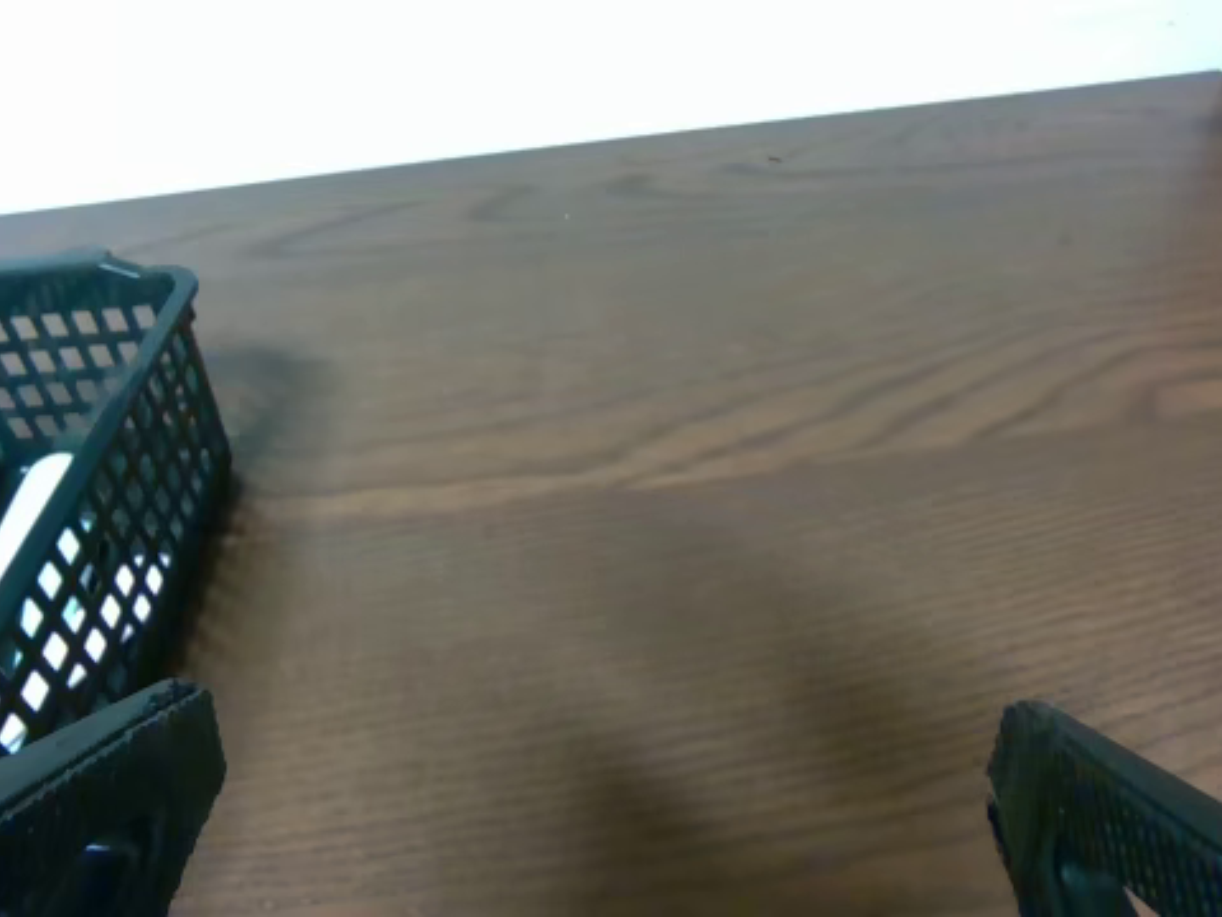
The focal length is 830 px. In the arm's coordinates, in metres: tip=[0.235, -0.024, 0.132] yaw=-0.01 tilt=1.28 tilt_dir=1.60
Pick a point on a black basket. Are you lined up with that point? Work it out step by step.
Black basket: at (72, 485)
Spot straight below the gripper: below the image
Error right in the image ≈ -0.148 m
Error up in the image ≈ 0.110 m
Image right, in the arm's axes = (cos(yaw), sin(yaw)) = (cos(-0.01), sin(-0.01)) = (1.000, -0.010)
Image up, in the arm's axes = (-sin(yaw), cos(yaw)) = (0.010, 1.000)
Move = error right * image right + error up * image up = -0.148 * (1.000, -0.010) + 0.110 * (0.010, 1.000) = (-0.147, 0.111) m
New position = tip + move = (0.235, -0.024) + (-0.147, 0.111) = (0.088, 0.087) m
Length of the move = sqrt((-0.147)^2 + 0.111^2) = 0.184 m
Lined up (within 0.02 m)? 0.184 >= 0.02, so no
